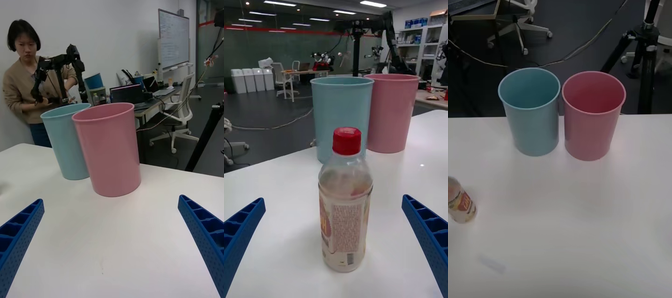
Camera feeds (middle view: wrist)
Does the bottle at column 345, row 205 fit in 40 millimeters of space side to side?
=> Nope.
Depth of the bottle at column 345, row 205 from the viewer? A rough figure will do.
=> I'd say 205 millimeters.
